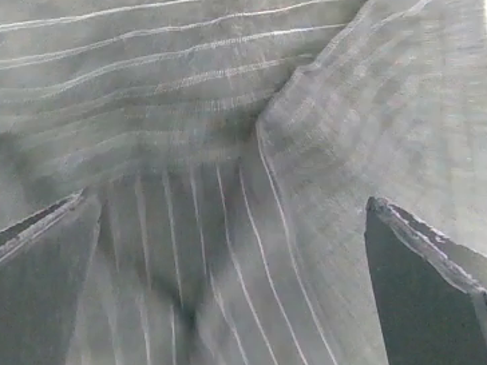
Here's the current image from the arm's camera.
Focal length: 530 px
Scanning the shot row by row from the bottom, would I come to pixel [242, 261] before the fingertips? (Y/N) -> Y.
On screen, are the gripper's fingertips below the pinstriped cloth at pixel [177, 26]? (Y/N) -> Y.
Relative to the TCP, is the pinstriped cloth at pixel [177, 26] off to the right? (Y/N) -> N
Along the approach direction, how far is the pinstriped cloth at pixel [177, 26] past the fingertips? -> Roughly 9.3 centimetres ahead of the tips.
